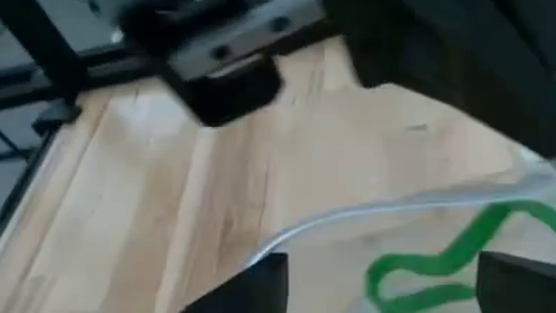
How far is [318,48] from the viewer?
0.52 meters

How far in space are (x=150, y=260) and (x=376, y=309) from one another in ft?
0.62

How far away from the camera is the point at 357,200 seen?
35.0 cm

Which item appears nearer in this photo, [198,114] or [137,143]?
[198,114]

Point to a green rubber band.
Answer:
[466, 246]

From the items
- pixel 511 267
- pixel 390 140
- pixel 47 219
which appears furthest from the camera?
pixel 47 219

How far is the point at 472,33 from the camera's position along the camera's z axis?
0.10m

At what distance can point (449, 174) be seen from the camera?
33.8cm

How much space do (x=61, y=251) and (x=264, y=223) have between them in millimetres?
186

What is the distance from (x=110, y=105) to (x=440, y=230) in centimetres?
42.0

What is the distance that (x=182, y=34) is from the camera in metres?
0.15

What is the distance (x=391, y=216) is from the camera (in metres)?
0.33

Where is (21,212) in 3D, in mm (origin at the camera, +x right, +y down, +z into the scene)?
(-246, 56, 474)

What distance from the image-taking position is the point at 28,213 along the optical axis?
18.54 inches

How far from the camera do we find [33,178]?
0.51 metres

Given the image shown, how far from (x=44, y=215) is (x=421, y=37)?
43.2 centimetres

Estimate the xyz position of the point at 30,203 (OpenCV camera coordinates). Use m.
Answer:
(-0.241, 0.048, 0.481)
